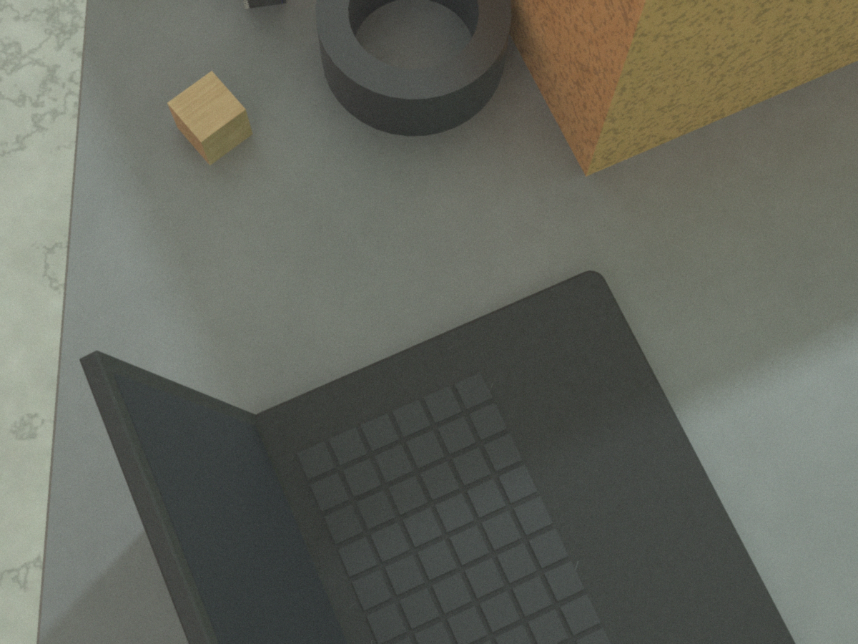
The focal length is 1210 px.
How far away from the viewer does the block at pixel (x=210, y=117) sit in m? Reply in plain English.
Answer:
Somewhere near 0.696 m.
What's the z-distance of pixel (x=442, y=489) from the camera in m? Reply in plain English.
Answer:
Depth: 0.655 m.
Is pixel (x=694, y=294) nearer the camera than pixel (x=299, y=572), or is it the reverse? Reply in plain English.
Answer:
Pixel (x=299, y=572) is nearer the lens.
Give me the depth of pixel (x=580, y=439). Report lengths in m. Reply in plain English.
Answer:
Estimated at 0.665 m.
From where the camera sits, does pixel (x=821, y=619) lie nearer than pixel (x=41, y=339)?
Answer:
yes
